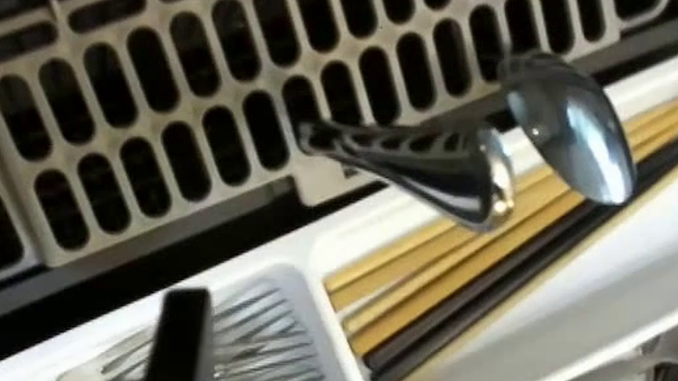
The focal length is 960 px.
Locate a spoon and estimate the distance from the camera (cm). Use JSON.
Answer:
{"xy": [575, 126], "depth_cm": 25.5}

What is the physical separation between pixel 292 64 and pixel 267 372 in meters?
0.168

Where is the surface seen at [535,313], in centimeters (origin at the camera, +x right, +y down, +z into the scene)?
(9.0, 5.7, 44.0)

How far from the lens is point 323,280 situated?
412mm

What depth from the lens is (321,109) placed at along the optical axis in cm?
27.6

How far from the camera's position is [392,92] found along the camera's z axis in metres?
0.286

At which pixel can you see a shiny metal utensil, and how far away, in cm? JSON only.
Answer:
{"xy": [426, 165], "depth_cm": 21.1}

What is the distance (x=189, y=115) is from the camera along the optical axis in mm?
263

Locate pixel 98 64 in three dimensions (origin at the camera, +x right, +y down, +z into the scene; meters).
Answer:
(-0.065, -0.034, 0.257)

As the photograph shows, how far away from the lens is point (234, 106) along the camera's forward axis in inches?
10.52

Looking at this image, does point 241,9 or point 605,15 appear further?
point 605,15

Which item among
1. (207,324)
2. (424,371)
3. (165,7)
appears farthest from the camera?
(424,371)

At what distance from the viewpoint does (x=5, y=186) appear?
25.7 cm

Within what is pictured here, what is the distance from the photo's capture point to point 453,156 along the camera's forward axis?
20.2 cm

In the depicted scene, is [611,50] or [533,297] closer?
[611,50]

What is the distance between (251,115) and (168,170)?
0.095 feet

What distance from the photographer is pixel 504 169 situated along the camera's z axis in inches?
7.43

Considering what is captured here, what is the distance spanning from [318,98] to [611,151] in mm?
81

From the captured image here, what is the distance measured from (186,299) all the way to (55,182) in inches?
4.97
